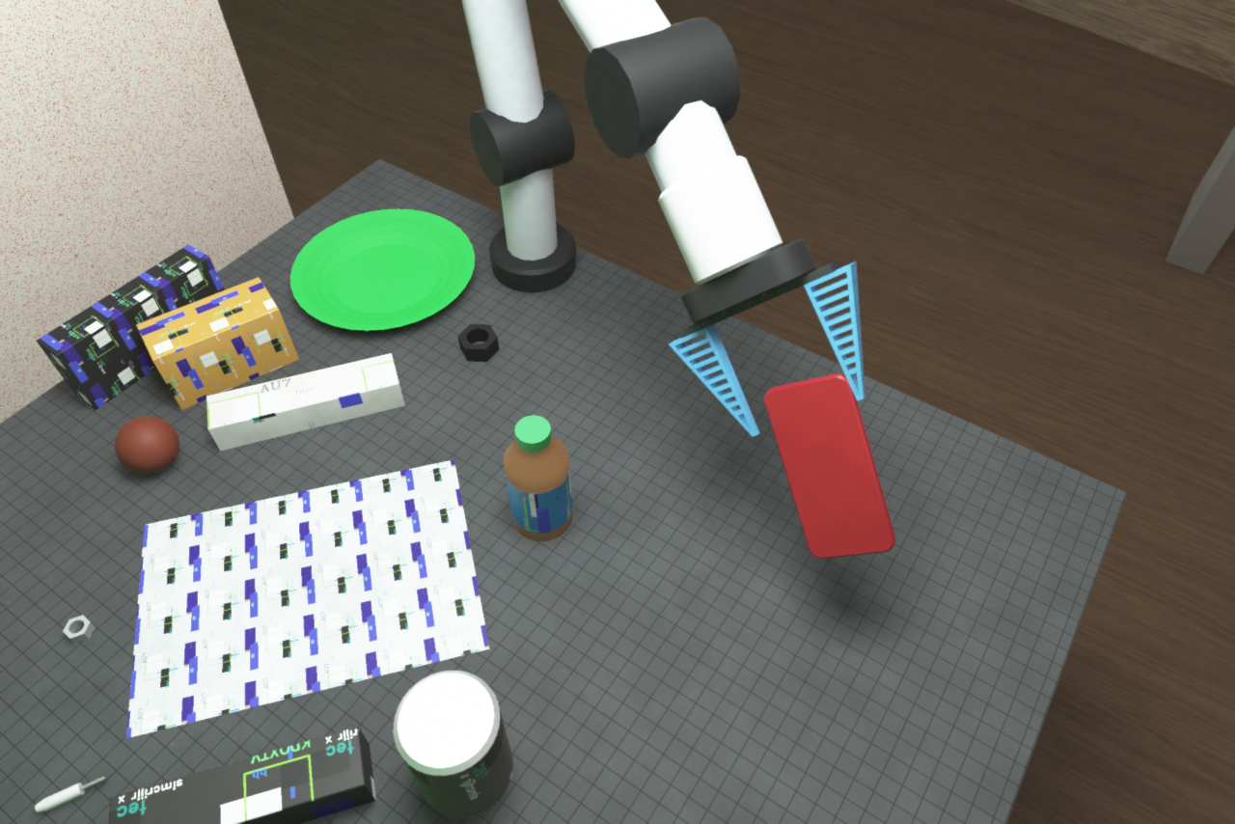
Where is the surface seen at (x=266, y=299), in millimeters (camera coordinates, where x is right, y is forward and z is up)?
(-370, 928, 118)

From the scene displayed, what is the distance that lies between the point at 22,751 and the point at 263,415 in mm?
343

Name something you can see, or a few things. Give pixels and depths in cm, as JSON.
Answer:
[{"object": "box", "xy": [218, 342], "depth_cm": 90.3}, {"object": "ball", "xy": [147, 445], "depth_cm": 84.2}]

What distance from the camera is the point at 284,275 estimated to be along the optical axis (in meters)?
1.068

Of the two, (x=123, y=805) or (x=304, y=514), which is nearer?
(x=123, y=805)

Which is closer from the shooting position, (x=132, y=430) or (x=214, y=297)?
(x=132, y=430)

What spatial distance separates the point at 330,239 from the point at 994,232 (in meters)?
1.666

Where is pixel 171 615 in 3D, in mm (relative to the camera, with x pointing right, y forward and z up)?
(-396, 782, -180)

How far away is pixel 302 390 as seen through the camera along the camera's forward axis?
0.902 m

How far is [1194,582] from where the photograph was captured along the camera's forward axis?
1.534 meters

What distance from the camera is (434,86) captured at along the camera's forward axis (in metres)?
2.560

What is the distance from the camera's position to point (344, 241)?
108.9 centimetres

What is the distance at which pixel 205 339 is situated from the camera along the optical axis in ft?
2.927

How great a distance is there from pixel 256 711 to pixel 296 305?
1.606ft

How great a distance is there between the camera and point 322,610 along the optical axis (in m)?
0.785

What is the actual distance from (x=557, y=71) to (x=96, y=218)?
5.506 ft

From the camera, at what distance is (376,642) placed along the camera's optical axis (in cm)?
76.6

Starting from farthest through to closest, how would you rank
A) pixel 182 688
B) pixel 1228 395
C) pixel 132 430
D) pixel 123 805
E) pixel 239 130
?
pixel 1228 395 > pixel 239 130 > pixel 132 430 > pixel 182 688 > pixel 123 805
